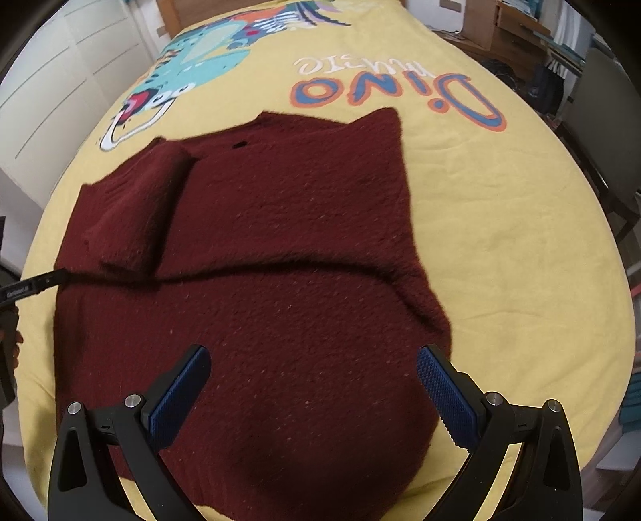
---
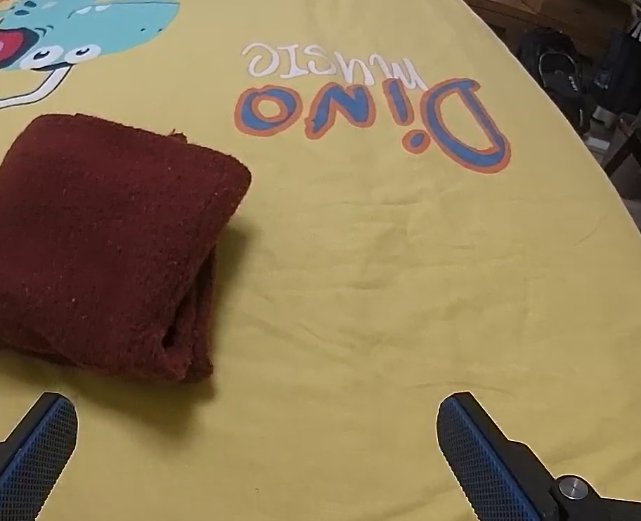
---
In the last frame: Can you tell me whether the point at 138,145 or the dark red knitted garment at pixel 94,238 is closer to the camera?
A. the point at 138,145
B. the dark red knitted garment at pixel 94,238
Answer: B. the dark red knitted garment at pixel 94,238
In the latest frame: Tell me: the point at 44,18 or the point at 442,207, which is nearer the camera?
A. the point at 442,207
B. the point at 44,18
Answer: A. the point at 442,207
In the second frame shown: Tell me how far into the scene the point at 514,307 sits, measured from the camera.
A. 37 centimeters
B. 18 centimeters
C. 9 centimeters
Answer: A. 37 centimeters
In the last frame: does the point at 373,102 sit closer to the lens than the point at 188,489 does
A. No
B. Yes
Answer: A. No
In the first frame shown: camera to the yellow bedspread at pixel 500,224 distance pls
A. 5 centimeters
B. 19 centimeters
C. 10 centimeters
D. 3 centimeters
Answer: B. 19 centimeters
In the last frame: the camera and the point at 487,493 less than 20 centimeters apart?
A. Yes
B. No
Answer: A. Yes
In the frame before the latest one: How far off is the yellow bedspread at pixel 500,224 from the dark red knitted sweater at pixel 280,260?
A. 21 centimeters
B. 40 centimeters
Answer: A. 21 centimeters
